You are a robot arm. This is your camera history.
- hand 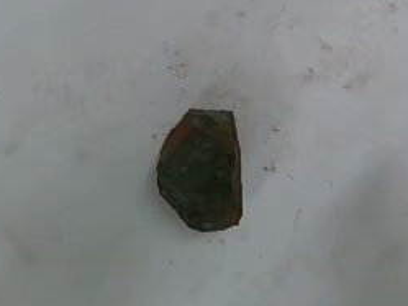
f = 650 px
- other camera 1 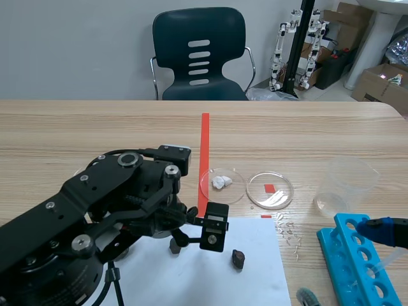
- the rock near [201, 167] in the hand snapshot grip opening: 1.8 cm.
